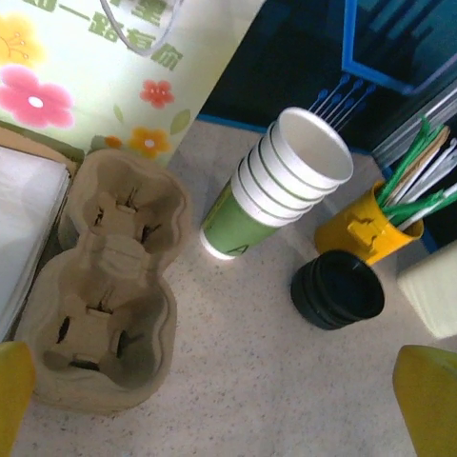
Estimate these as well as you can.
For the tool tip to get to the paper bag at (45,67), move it 5.2 inches left, 2.1 inches up and 9.7 inches forward.
